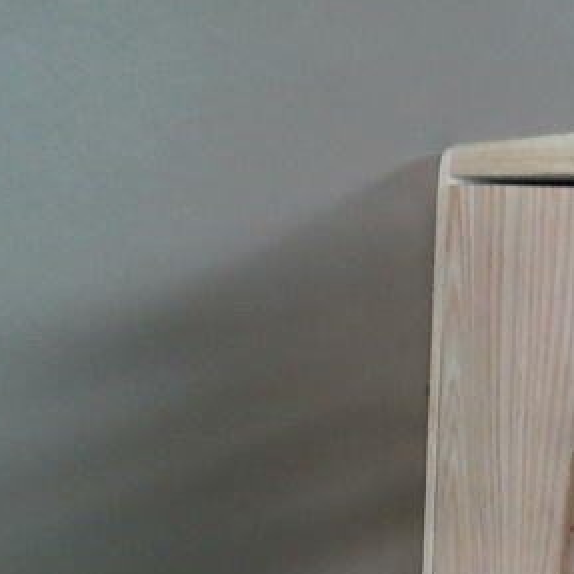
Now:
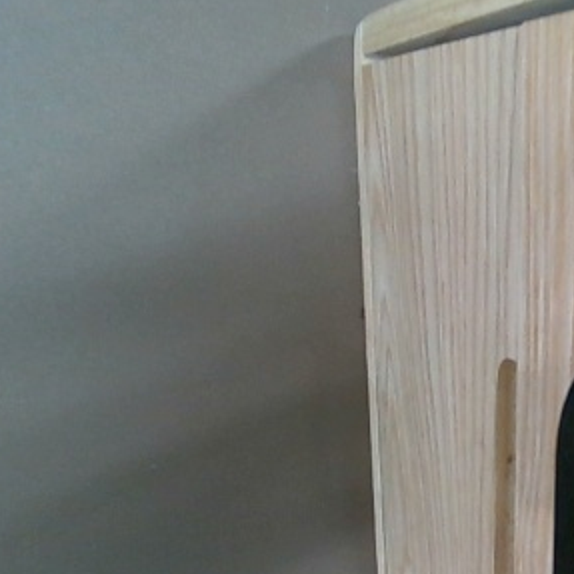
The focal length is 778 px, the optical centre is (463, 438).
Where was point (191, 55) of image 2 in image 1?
[306, 169]
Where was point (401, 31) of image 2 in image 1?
[493, 165]
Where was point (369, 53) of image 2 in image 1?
[456, 175]
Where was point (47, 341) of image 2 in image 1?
[160, 403]
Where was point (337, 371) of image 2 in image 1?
[401, 439]
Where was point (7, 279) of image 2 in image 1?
[134, 349]
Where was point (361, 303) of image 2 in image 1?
[426, 380]
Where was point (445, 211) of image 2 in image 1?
[528, 318]
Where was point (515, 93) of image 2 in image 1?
out of view
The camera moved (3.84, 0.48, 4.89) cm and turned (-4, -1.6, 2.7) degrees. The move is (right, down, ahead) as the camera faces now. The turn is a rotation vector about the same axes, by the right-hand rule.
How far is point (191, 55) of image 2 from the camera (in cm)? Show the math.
In image 1: (306, 169)
Lens distortion: small
Without the rotation = (306, 169) rotated by (4, 1.6, -2.7) degrees = (311, 116)
Shift in x = 311 - 191 = 120 px
Pixels from centre = 311 - 463 = -152 px
Depth = (focal length × move right - pixels from centre × move ahead) / shift = (778 × 3.84 - (-152) × 4.89) / 120 = (2987.52 - (-743.28)) / 120 = 3730.8 / 120 = 31.1 cm
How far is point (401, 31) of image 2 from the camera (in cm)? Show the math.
In image 1: (493, 165)
Lens distortion: small
Without the rotation = (493, 165) rotated by (4, 1.6, -2.7) degrees = (501, 100)
Shift in x = 501 - 401 = 100 px
Pixels from centre = 501 - 463 = 38 px
Depth = (focal length × move right - pixels from centre × move ahead) / shift = (778 × 3.84 - 38 × 4.89) / 100 = (2987.52 - 185.82) / 100 = 2801.7 / 100 = 28.0 cm
